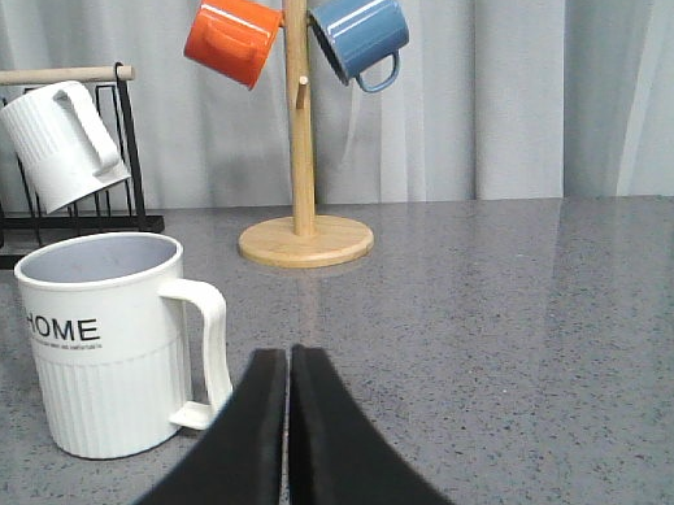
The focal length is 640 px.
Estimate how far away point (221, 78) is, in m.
0.76
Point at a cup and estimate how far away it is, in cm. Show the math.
Pixel: (65, 148)
Opposite edges: (37, 88), (87, 195)
Span in the image = sqrt((87 - 37)^2 + (195 - 88)^2) = 118 px
Real span: about 9.9 cm
Depth = focal length * real span / span in the image = 640 * 9.9 / 118 = 53.7 cm
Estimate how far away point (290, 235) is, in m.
0.63
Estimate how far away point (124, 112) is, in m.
0.63
